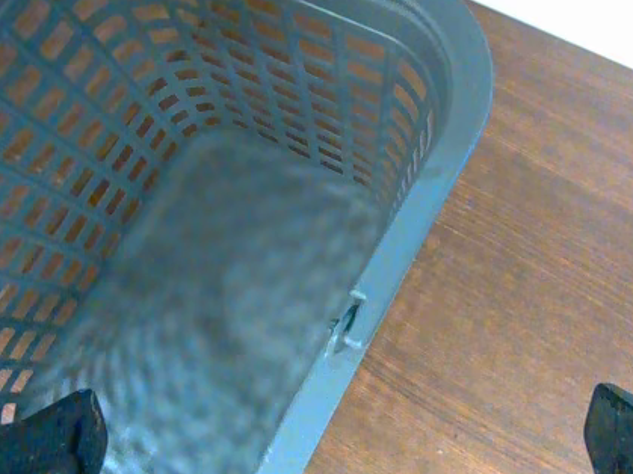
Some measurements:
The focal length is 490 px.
[request] Please tell me the depth of the spot at x=324, y=334 as seen from the camera.
[reply] 446 mm
[request] Is the spot at x=570, y=120 more than 660 mm from where the picture was taken? (Y/N)
[reply] N
[request] What distance separates the spot at x=369, y=415 from the camera?
[reply] 452 mm
[request] Identify whichever of the spot at x=61, y=446 and the spot at x=577, y=29 lies farther from the camera.
[reply] The spot at x=577, y=29
[request] How far into the scene is the spot at x=58, y=290, counting from the camera?
[reply] 443 mm
[request] From the camera, how far is the spot at x=531, y=224?
[reply] 476 mm
